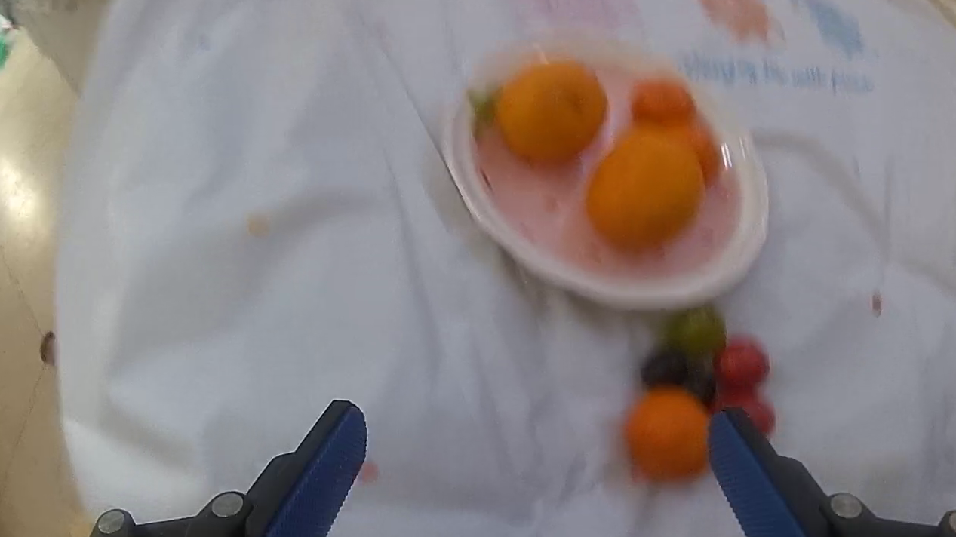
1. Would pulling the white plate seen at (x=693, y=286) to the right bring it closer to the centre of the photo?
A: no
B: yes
A
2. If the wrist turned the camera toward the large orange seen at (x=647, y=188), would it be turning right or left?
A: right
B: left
A
